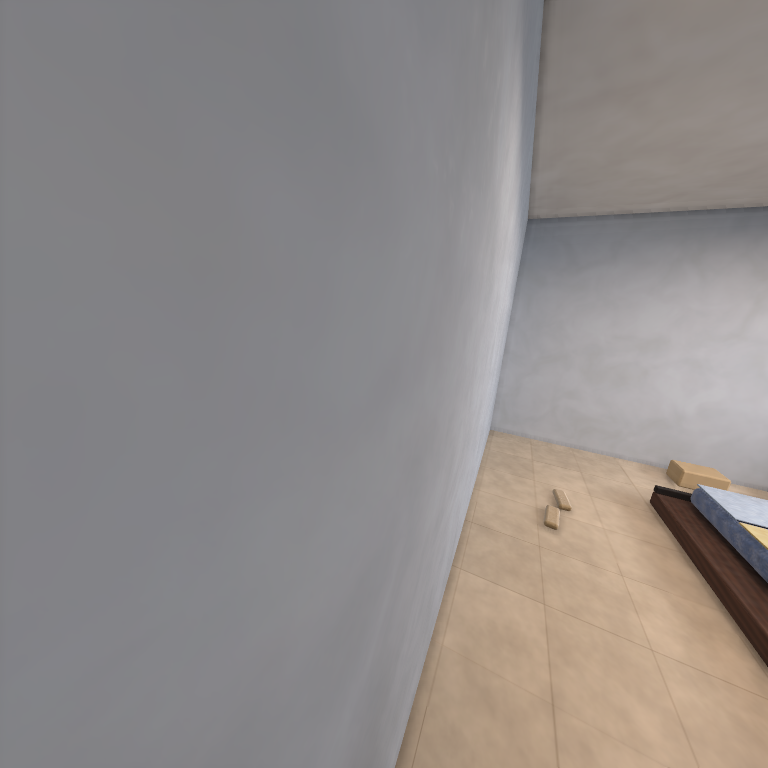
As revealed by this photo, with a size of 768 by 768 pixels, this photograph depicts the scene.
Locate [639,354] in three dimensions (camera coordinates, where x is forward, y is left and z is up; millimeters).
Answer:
(3056, -2753, 318)

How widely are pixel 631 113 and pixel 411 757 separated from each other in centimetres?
307.2

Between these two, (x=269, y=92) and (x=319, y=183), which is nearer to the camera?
(x=269, y=92)

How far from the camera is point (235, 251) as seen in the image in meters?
0.130

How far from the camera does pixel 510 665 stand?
1.243m

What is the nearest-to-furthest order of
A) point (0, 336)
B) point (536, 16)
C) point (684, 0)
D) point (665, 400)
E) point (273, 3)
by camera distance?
point (0, 336)
point (273, 3)
point (536, 16)
point (684, 0)
point (665, 400)

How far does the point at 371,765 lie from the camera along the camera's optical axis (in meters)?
0.596

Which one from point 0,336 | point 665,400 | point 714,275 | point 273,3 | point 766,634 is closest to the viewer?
point 0,336

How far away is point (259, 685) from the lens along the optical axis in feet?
0.660

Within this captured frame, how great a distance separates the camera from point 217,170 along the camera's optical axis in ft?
0.382

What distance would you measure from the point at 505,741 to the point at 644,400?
338.9cm

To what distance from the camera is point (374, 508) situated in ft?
1.148

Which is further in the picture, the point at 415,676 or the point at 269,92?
the point at 415,676

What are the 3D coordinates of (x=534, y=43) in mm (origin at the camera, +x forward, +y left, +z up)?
(1004, -533, 1205)

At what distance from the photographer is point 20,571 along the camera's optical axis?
0.280 feet

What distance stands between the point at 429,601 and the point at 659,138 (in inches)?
111.23

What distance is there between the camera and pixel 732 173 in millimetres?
2035

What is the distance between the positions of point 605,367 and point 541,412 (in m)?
0.838

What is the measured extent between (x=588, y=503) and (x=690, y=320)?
215.6cm

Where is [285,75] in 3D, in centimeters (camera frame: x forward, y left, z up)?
(13.7, 4.8, 14.9)

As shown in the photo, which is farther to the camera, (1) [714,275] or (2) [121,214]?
(1) [714,275]

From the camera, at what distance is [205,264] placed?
4.67 inches

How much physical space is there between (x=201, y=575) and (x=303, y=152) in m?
0.228
